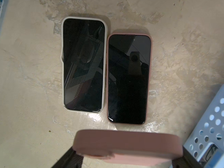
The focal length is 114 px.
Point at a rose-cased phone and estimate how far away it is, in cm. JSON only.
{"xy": [128, 78], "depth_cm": 19.3}
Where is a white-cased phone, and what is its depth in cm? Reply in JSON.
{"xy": [83, 64], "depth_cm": 19.4}
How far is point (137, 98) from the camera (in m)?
0.200
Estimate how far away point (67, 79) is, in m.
0.199
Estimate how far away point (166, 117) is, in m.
0.212
